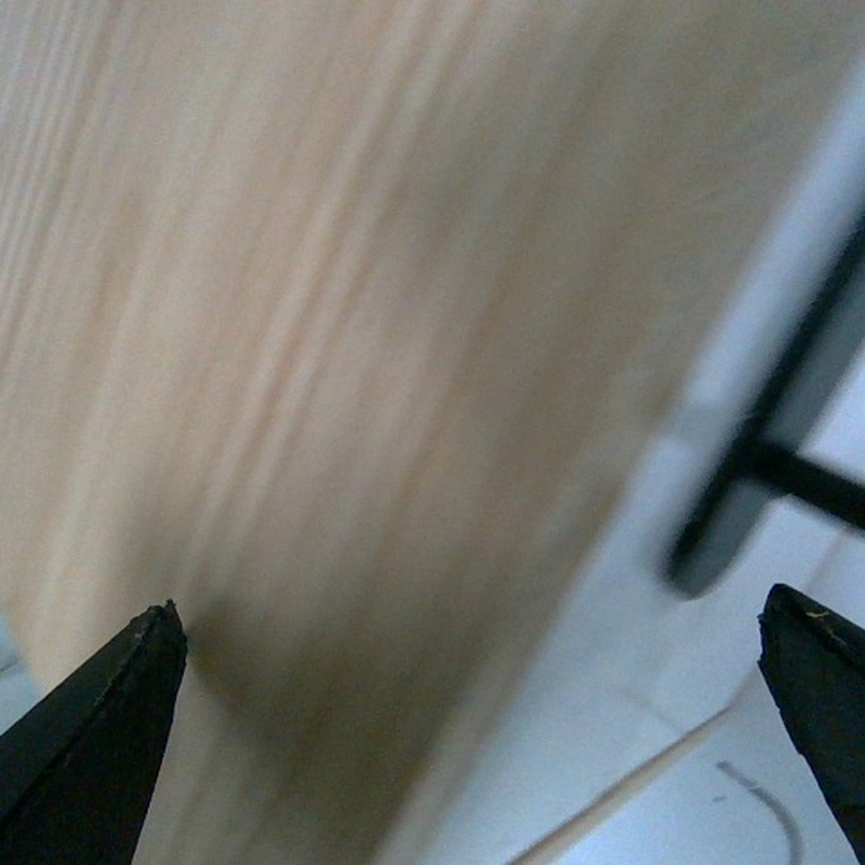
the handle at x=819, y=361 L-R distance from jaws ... Right 4 centimeters
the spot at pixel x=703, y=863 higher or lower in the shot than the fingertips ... Lower
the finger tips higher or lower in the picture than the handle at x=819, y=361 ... Lower
